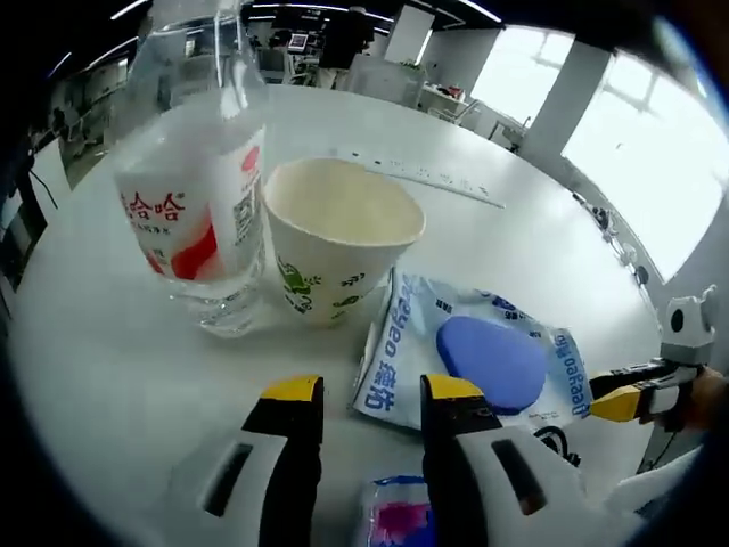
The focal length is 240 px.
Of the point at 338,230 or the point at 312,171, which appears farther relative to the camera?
the point at 338,230

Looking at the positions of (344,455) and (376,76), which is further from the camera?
(376,76)

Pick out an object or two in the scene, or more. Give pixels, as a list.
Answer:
- white table [103,376]

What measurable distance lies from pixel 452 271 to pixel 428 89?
3383 millimetres

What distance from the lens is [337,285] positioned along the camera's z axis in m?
0.11

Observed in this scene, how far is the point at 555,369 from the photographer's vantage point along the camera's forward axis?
6.21 inches

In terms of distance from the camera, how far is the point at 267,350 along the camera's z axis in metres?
0.13

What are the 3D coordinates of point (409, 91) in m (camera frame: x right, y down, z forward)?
(0.225, -1.074, 1.133)

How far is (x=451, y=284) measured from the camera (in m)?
0.19

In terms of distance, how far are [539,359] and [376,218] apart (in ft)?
0.59

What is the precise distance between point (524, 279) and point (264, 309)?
0.28m

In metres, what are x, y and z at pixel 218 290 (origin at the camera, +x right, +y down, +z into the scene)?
(-0.064, 0.008, 0.086)

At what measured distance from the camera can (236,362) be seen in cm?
11.7

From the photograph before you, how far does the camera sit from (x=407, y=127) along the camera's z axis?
1.666 feet

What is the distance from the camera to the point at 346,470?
3.82 inches

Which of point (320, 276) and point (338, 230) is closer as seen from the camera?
point (320, 276)

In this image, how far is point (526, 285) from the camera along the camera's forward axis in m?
0.24

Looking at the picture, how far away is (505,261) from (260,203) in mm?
268
